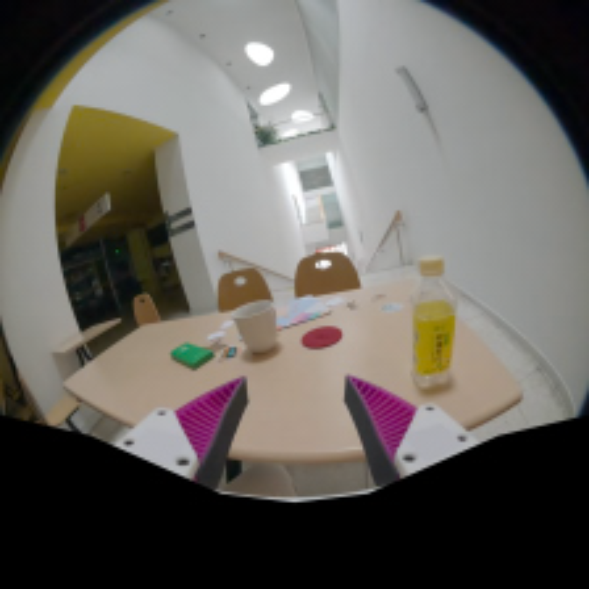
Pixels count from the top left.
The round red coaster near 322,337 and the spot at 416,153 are 9 ft apart.
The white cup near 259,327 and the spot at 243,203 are 16 ft apart.
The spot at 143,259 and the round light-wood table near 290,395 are 25 ft apart.
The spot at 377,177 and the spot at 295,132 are 11 ft apart.
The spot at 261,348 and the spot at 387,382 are 1 ft apart.
